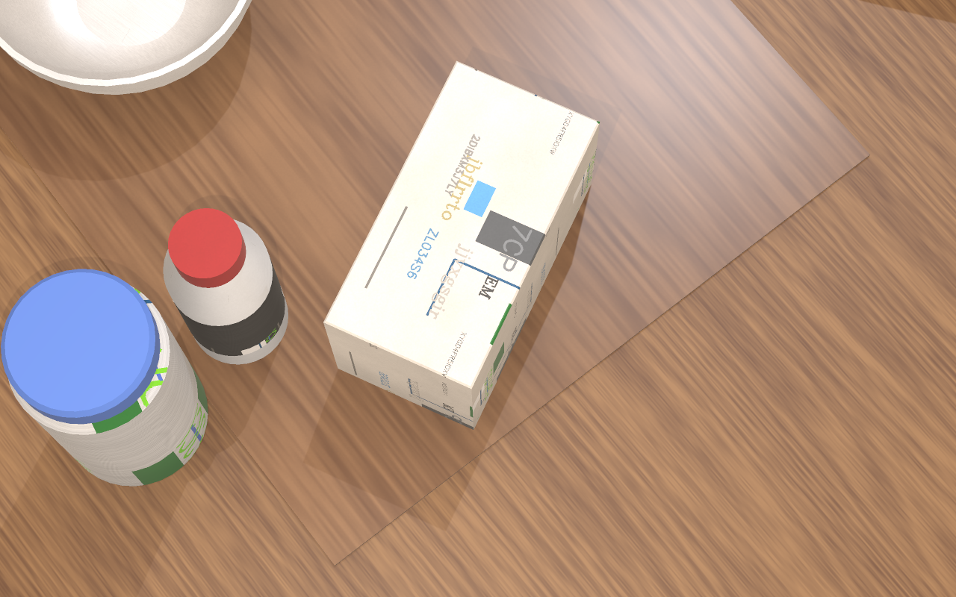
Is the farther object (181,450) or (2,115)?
(2,115)

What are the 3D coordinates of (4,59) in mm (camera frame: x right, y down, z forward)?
(-226, -115, 905)

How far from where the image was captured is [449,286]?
0.789 meters

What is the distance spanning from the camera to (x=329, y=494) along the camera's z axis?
0.842 m

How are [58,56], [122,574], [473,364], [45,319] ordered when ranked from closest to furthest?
[45,319], [473,364], [122,574], [58,56]

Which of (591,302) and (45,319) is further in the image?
(591,302)

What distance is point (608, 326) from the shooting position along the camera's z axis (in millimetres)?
863

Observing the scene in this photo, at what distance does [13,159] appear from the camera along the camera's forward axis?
89.2 centimetres

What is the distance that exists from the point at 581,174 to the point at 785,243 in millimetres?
113

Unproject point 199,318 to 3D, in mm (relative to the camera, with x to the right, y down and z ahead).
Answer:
(-117, 8, 792)

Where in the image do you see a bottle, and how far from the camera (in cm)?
(225, 286), 77.6 cm

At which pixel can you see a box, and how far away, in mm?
(463,245), 794 mm

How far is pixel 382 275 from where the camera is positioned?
0.791 meters

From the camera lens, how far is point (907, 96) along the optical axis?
2.942ft

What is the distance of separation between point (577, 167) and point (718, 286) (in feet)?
0.352

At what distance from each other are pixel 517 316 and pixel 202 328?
136 mm

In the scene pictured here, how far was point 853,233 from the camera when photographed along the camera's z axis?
2.877ft

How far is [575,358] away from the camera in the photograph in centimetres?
85.9

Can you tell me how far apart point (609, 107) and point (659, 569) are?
0.721 ft
